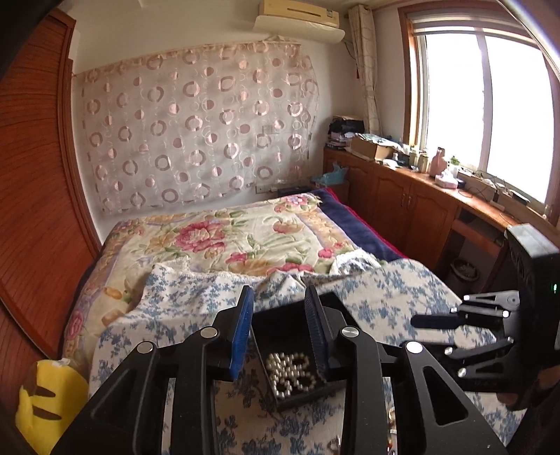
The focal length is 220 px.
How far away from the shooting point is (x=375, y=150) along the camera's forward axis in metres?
1.507

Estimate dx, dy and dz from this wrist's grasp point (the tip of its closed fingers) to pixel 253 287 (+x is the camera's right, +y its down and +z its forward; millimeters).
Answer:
(-91, 135, 604)

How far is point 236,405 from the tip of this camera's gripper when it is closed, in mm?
193

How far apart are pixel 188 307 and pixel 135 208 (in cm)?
164.6

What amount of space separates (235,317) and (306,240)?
3.111 ft

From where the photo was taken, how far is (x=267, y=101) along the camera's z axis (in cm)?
168.6

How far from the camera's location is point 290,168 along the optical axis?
2086mm

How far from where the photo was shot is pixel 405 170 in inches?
53.92

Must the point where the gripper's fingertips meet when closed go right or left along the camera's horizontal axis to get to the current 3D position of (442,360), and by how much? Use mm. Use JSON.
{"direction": "right", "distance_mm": 132}

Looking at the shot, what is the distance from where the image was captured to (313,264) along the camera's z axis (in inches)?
34.15

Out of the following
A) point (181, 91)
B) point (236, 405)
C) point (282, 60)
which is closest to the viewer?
point (236, 405)

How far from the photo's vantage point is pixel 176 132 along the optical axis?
61.13 inches

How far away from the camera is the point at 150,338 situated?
27.4cm

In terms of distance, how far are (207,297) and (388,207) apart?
56.94 inches

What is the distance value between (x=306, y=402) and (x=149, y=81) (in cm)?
215.8

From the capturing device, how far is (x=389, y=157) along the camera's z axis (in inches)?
60.86

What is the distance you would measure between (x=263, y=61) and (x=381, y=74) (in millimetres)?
1145

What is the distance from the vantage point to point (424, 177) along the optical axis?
1.255 meters

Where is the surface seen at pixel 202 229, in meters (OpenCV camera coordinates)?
(-0.427, -0.049, 1.133)

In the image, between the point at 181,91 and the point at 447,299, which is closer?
the point at 447,299

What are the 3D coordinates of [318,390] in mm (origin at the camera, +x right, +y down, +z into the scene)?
(39, 156, 178)

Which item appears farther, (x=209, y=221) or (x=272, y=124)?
(x=272, y=124)

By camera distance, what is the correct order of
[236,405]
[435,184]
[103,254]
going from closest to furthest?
[236,405], [103,254], [435,184]

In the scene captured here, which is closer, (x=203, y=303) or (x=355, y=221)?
(x=203, y=303)

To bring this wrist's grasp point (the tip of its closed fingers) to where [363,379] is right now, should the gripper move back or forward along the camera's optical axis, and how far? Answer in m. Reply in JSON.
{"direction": "back", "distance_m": 0.077}

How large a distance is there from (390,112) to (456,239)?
132.3 cm

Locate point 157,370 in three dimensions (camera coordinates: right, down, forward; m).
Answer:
(-0.046, 0.050, 0.060)
